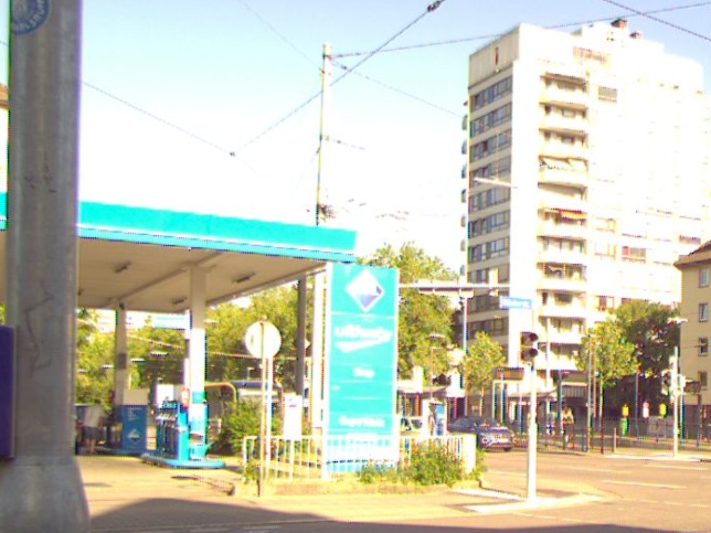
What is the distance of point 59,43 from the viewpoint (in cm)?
184

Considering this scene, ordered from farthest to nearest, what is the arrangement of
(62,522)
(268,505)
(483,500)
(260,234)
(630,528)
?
(260,234), (483,500), (268,505), (62,522), (630,528)

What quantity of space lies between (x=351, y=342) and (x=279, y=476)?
300 centimetres

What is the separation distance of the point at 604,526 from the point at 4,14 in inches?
458

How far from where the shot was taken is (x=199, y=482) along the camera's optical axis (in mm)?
18970

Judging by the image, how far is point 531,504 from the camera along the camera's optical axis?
1607 cm

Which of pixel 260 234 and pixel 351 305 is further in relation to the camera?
pixel 260 234

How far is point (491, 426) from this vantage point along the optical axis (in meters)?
46.1

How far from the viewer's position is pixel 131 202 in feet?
75.3

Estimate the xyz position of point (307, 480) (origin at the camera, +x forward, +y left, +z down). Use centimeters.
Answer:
(1829, 79, 346)

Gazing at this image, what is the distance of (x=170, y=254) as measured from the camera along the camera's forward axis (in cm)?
2669

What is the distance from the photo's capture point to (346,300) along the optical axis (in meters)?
20.0

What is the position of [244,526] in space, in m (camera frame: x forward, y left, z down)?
(13.21, 1.33, 3.03)

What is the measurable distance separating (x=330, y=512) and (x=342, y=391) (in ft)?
15.1

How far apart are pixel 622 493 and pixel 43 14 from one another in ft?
57.5

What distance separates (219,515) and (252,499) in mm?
1443

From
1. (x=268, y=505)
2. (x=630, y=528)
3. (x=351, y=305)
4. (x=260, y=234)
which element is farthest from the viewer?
(x=260, y=234)

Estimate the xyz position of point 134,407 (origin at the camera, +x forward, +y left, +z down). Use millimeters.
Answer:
(32605, 6362, 4031)

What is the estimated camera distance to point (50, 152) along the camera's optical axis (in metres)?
1.79

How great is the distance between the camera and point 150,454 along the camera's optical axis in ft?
87.9

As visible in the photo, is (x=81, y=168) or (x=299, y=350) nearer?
(x=81, y=168)

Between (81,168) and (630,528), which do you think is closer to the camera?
(81,168)

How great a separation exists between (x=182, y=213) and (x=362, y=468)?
727 cm
